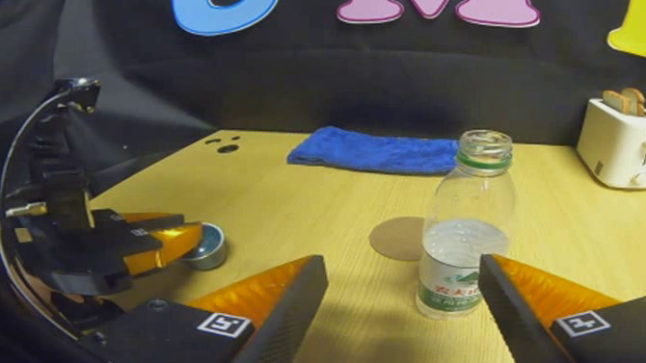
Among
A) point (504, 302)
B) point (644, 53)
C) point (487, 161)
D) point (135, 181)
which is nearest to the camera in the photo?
point (504, 302)

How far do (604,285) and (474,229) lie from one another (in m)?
0.23

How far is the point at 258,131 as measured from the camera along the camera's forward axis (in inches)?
34.28

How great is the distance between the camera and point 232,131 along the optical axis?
0.88 meters

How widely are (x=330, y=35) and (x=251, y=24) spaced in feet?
0.66

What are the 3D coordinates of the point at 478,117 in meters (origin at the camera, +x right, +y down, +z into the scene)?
(0.331, -0.158, 0.612)

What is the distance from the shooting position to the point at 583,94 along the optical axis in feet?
1.57

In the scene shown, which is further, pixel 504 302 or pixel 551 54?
pixel 551 54

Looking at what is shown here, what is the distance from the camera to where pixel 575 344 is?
0.171ft

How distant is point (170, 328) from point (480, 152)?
0.618 ft

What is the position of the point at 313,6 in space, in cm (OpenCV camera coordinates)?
(-4.0, -42.1, 58.7)

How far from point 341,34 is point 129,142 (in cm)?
70.3

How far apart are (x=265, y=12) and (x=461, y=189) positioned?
2.160ft

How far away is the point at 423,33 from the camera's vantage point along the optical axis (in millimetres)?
547

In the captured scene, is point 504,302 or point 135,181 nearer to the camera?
point 504,302

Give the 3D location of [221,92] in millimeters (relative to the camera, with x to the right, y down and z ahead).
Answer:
(-278, -258, 783)

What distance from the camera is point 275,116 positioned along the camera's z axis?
0.80 meters

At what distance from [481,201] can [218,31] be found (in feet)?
2.48

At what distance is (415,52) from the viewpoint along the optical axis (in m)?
0.58

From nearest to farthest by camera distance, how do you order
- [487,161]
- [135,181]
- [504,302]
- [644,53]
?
[504,302] → [487,161] → [644,53] → [135,181]

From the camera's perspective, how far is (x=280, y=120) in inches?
31.59

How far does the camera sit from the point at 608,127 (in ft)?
1.27

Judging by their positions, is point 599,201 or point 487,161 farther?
point 599,201
